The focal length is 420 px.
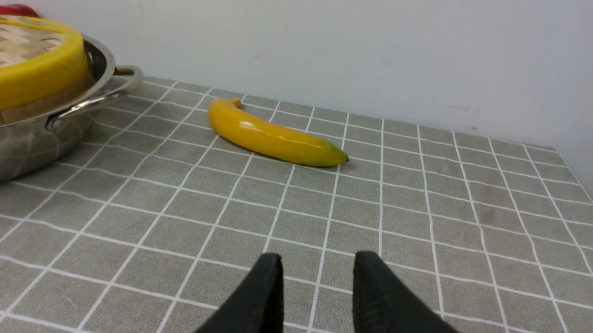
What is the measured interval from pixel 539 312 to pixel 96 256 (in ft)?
1.154

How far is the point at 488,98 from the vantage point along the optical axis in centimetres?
56.9

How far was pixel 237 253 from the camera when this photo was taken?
0.352 metres

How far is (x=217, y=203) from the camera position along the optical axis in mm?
402

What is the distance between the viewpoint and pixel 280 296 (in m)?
0.106

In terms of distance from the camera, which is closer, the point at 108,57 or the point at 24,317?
the point at 24,317

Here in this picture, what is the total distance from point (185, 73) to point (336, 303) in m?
0.434

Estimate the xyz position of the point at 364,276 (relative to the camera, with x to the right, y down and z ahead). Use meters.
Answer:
(0.014, 0.024, 0.099)

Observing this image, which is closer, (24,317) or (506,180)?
(24,317)

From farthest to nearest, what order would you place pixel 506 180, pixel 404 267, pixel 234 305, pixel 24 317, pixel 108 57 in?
pixel 506 180 → pixel 108 57 → pixel 404 267 → pixel 24 317 → pixel 234 305

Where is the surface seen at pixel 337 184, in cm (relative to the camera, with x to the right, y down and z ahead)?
(3.5, 1.2, 45.2)

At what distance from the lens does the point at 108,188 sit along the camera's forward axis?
404mm

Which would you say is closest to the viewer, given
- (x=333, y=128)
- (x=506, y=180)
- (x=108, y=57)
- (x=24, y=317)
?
(x=24, y=317)

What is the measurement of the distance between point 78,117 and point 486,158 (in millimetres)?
470

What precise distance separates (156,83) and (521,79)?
503mm

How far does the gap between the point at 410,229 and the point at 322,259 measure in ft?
0.322

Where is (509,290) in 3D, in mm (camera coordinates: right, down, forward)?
(169, 97, 350)

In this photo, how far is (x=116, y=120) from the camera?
1.672ft

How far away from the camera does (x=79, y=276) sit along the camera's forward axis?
315 millimetres

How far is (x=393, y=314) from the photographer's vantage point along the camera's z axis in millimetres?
82

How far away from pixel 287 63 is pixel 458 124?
256mm

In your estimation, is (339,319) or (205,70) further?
(205,70)

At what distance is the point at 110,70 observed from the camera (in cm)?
43.0
